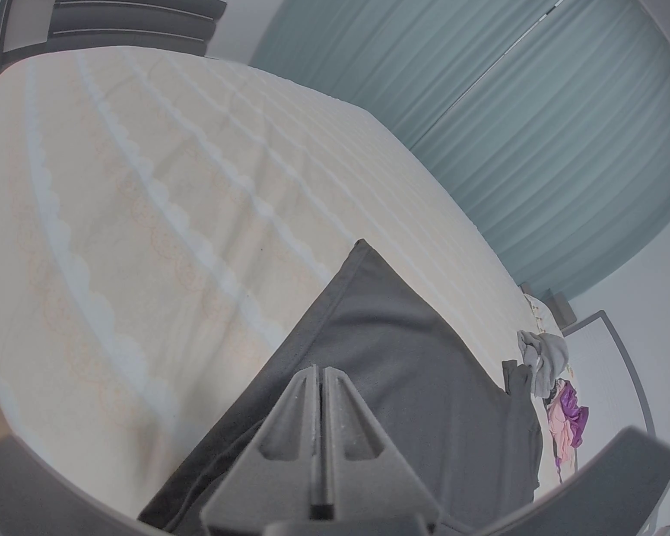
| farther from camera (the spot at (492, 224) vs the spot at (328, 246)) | The spot at (492, 224). |
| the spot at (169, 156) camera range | 15.3 cm. |
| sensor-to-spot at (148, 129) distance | 15.0 cm. |
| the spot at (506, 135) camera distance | 106.8 cm. |
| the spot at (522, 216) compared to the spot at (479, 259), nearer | The spot at (479, 259). |
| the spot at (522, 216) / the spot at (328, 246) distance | 167.4 cm. |
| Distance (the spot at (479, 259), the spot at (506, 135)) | 104.8 cm. |
